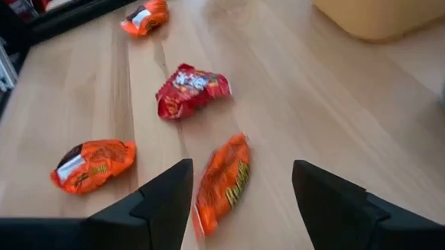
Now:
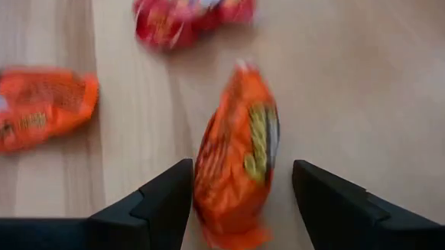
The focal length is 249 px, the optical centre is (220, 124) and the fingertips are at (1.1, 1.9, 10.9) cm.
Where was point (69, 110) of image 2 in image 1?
[119, 161]
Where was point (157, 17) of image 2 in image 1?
[170, 101]
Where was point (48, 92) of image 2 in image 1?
[108, 152]
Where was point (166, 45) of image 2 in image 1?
[176, 117]
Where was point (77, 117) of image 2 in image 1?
[124, 165]
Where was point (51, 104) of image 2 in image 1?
[109, 159]
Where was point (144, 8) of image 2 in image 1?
[162, 96]
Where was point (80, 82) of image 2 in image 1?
[125, 144]
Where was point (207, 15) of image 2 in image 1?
[200, 95]
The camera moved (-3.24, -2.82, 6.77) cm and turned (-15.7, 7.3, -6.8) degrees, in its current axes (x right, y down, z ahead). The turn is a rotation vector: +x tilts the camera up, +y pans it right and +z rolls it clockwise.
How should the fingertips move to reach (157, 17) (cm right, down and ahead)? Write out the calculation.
Match in image 1: (170, 101)
Lens distortion: small
With the camera's turn undone = (170, 101) rotated by (15.7, -7.3, 6.8) degrees = (139, 18)
Parallax in x = 139 - 157 = -18 px
Pixels from centre = 139 - 220 = -81 px
Depth = (focal length * move right - pixels from centre * move ahead) / parallax = (249 * (-3.24) - (-81) * 6.77) / (-18) = (-806.76 - (-548.37)) / (-18) = -258.39 / (-18) = 14.4 cm
Right of the camera = (x - centre x) * depth / focal length = (157 - 220) * 14.4 / 249 = -3.6 cm
Down from the camera = (y - centre y) * depth / focal length = (17 - 124) * 14.4 / 249 = -6.2 cm
From the fingertips = (right, down, depth) - fingertips = (-3.6, -6.2, 14.4) - (1.1, 1.9, 10.9) = (-4.7, -8.1, 3.5) cm
Between the fingers? no
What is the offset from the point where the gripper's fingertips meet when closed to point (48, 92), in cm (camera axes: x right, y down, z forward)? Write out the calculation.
Match in image 1: (108, 152)
Lens distortion: small
With the camera's turn undone = (108, 152) rotated by (15.7, -7.3, 6.8) degrees = (67, 66)
Parallax in y = 66 - 92 = -26 px
Pixels from centre = 66 - 124 = -58 px
Depth = (focal length * move down - pixels from centre * move ahead) / parallax = (249 * (-2.82) - (-58) * 6.77) / (-26) = (-702.18 - (-392.66)) / (-26) = -309.52 / (-26) = 11.9 cm
Right of the camera = (x - centre x) * depth / focal length = (48 - 220) * 11.9 / 249 = -8.2 cm
Down from the camera = (y - centre y) * depth / focal length = (92 - 124) * 11.9 / 249 = -1.5 cm
From the fingertips = (right, down, depth) - fingertips = (-8.2, -1.5, 11.9) - (1.1, 1.9, 10.9) = (-9.3, -3.4, 1.0) cm
Between the fingers? no
